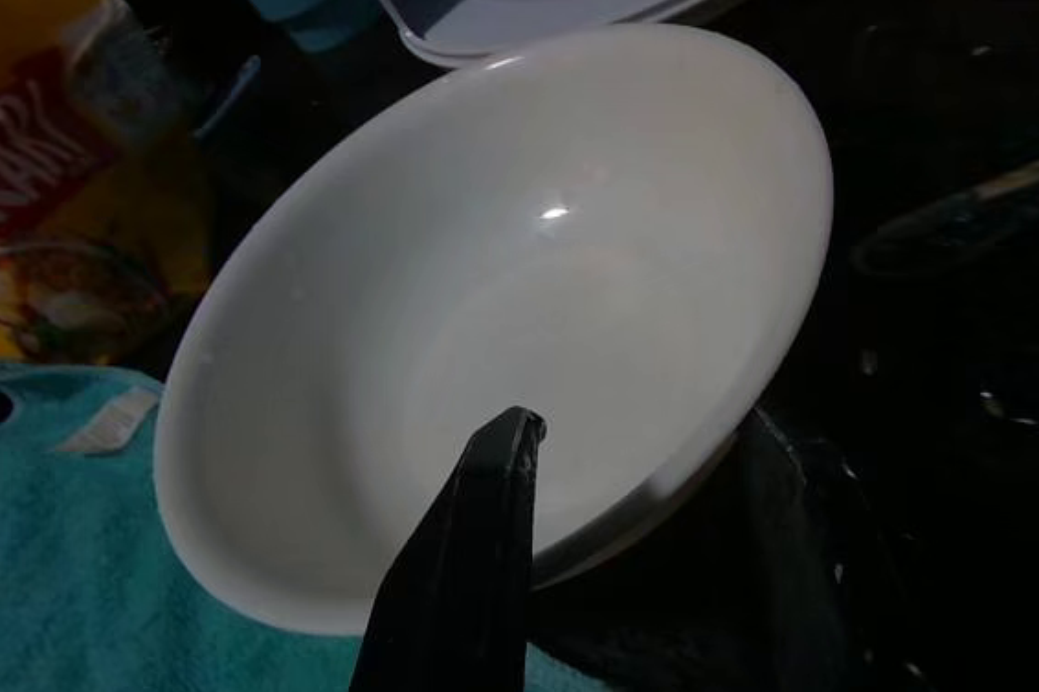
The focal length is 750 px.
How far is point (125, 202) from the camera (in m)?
0.279
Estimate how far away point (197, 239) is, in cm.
30.5
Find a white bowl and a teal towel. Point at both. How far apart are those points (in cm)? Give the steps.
White bowl: at (492, 314), depth ≈ 19.5 cm
Teal towel: at (107, 663), depth ≈ 18.3 cm
Difference across the image ≈ 12.8 cm
Depth difference = 19.5 - 18.3 = 1.2 cm
Straight-line distance = √(difference across the image² + depth difference²) = √(12.8² + 1.2²) = 12.9 cm
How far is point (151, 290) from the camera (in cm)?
29.2
